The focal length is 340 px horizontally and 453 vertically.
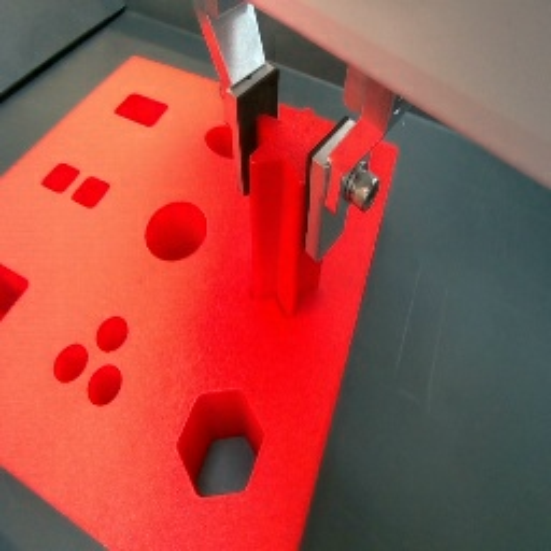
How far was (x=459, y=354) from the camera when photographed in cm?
22.2

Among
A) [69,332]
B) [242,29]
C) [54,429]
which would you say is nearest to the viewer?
[242,29]

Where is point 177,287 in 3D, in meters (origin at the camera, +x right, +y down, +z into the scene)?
(-0.049, 0.005, 0.179)

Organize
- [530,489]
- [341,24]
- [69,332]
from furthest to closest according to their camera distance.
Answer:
[530,489]
[69,332]
[341,24]

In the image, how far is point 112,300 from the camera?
6.85 inches

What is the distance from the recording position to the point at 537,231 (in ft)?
0.898

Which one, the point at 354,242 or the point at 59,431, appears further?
the point at 354,242

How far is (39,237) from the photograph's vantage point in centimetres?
19.2

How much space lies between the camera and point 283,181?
129 millimetres

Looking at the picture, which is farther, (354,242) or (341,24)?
(354,242)

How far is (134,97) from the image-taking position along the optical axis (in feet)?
0.857

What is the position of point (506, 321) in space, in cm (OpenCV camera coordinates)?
(16.7, 2.5, 23.4)

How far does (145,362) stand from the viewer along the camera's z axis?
0.159 metres

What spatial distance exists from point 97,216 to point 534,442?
0.279 metres

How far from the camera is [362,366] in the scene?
0.215 metres

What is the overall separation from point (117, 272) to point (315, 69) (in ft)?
0.909

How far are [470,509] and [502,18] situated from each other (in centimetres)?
19.0

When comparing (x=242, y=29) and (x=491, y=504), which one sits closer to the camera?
(x=242, y=29)

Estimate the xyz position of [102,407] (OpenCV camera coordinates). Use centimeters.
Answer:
(-7.4, 4.4, 14.8)

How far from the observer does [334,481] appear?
0.606ft

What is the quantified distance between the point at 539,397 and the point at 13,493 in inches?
12.17

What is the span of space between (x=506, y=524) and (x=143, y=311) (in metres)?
0.209
